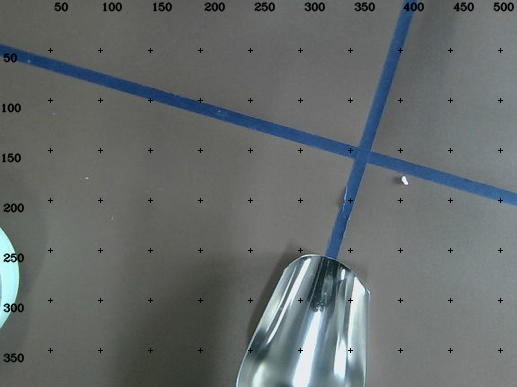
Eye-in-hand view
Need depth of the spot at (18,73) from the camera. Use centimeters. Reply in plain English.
The camera sees the spot at (18,73) at a depth of 34.7 cm.
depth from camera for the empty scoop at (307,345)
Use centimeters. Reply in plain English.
The distance between the lens and the empty scoop at (307,345) is 32.8 cm.
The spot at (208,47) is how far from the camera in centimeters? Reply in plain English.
The depth of the spot at (208,47) is 33.9 cm.
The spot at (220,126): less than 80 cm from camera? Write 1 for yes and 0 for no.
1
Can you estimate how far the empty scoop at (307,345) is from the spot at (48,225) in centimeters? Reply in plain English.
The spot at (48,225) and the empty scoop at (307,345) sit about 23.7 cm from each other.
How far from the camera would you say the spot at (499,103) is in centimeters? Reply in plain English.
The camera sees the spot at (499,103) at a depth of 33.2 cm.
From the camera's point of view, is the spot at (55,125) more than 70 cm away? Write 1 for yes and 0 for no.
0
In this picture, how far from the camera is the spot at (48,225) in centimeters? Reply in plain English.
From the lens, the spot at (48,225) is about 35.4 cm away.
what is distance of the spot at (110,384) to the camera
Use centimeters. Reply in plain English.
The spot at (110,384) lies at roughly 36.0 cm from the camera.
